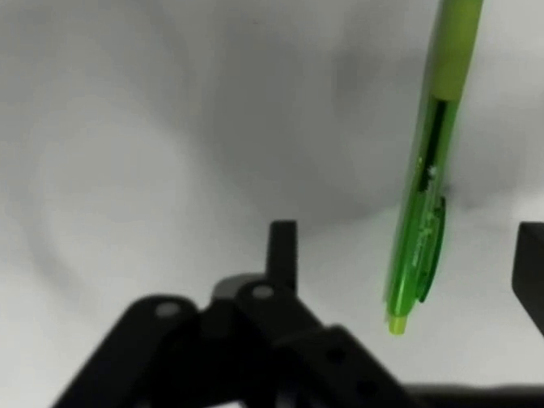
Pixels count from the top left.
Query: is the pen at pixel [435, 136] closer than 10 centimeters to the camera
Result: no
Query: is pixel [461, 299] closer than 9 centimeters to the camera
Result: no
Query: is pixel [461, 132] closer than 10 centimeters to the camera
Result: no
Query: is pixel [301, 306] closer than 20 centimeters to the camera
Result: yes
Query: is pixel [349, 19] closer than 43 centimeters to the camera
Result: yes
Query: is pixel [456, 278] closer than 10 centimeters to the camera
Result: no
